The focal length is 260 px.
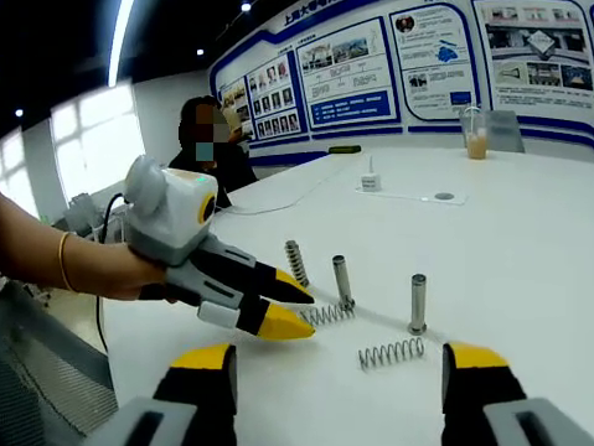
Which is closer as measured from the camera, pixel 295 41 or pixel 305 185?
pixel 305 185

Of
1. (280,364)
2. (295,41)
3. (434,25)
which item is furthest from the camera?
(295,41)

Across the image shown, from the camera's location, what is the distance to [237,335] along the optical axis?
248 mm

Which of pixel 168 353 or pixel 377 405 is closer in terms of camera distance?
pixel 377 405

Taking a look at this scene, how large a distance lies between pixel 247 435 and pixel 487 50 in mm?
2332

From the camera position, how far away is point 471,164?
635 millimetres

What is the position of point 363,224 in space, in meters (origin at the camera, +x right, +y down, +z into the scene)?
(0.110, 0.003, 0.419)

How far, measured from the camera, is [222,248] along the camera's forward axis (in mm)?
253

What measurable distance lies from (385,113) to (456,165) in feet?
6.00

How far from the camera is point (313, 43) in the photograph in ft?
7.94

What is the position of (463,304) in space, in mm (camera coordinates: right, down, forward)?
(156, 79, 203)

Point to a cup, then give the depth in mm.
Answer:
(475,140), 645 mm

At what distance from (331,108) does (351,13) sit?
1.10 meters

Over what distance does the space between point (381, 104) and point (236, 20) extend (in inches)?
111.35

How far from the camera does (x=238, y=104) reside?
3.91 m

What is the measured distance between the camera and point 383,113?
7.302 ft

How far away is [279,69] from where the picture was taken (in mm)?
2950

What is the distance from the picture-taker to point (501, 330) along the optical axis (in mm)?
157
